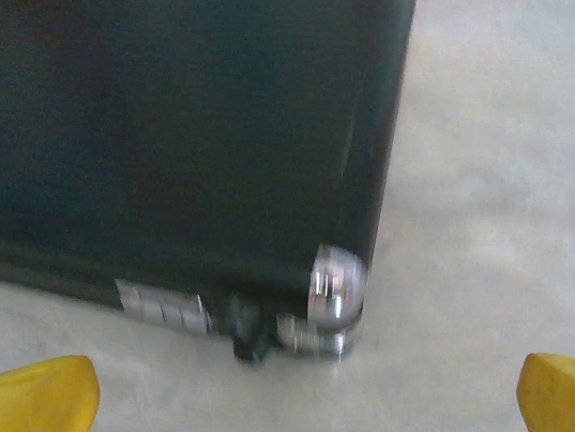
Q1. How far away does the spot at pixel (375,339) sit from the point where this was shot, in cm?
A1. Approximately 17.1cm

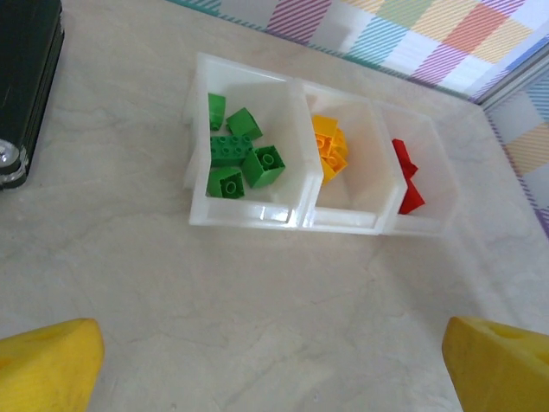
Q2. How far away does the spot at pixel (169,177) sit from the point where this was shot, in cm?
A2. Approximately 36.8cm

